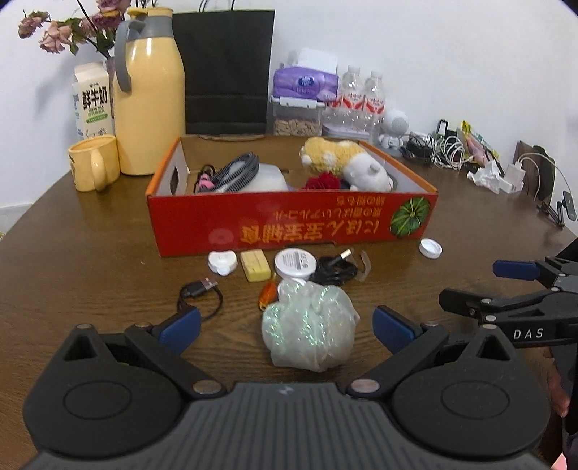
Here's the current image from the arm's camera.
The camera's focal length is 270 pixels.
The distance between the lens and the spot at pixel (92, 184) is 362 millimetres.
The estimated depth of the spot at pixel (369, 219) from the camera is 287 millimetres.
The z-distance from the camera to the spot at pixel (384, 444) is 39 millimetres.
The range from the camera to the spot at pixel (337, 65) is 529 millimetres.
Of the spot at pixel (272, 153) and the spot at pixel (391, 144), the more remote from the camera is the spot at pixel (391, 144).
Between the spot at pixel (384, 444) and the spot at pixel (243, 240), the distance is 239 millimetres.
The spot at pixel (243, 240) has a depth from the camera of 266 millimetres.
